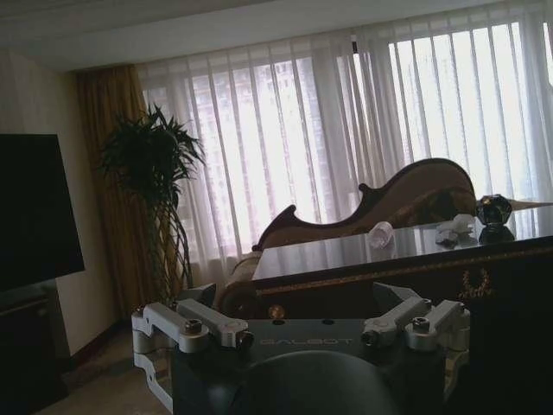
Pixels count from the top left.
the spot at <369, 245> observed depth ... 1.12m.
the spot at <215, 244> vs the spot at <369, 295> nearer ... The spot at <369, 295>.
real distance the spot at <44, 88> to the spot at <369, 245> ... 2.67m.
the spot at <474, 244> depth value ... 0.93m.
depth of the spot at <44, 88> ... 2.51m.
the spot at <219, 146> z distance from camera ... 3.07m.
